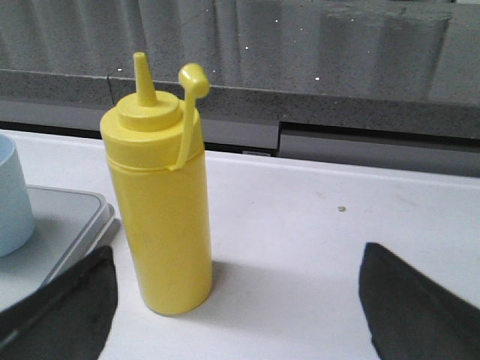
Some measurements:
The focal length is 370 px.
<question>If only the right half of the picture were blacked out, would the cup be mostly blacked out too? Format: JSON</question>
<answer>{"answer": "no"}</answer>
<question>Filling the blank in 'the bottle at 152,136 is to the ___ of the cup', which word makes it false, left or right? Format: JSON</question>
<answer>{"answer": "left"}</answer>
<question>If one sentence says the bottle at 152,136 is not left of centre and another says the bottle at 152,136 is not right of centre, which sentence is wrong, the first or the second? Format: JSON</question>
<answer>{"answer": "the first"}</answer>
